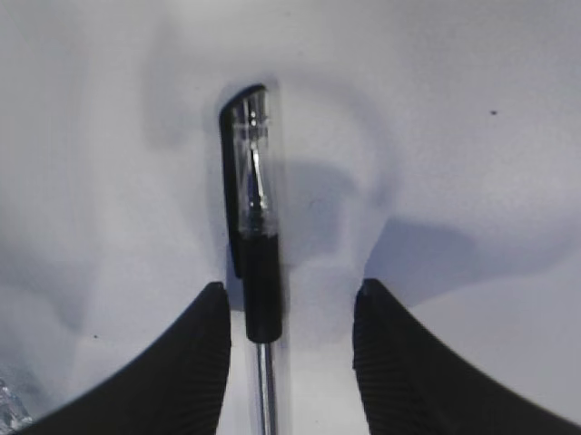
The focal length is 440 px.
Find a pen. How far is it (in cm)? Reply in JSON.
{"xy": [247, 153], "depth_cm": 11.1}
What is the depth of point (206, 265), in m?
0.127
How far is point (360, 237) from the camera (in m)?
0.119
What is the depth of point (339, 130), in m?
0.111
